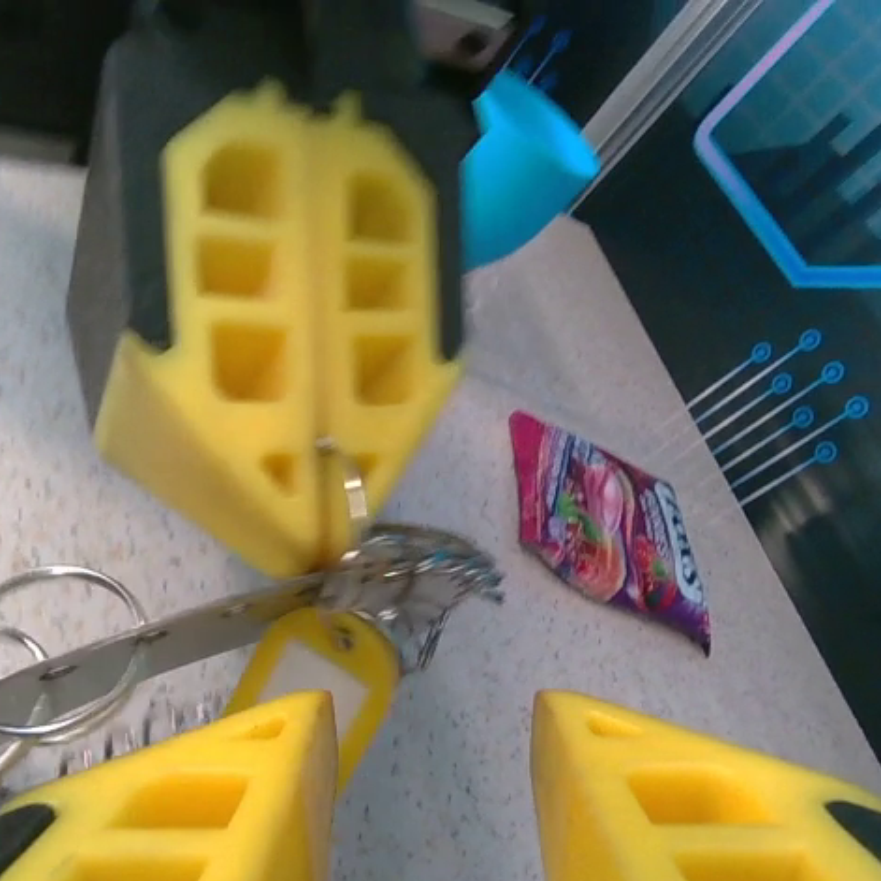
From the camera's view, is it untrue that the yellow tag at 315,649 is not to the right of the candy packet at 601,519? no
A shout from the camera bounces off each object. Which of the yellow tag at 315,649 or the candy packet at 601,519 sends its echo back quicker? the yellow tag
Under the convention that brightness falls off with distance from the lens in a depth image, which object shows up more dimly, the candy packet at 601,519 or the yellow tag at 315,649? the candy packet
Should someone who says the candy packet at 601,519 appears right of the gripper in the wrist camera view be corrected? no
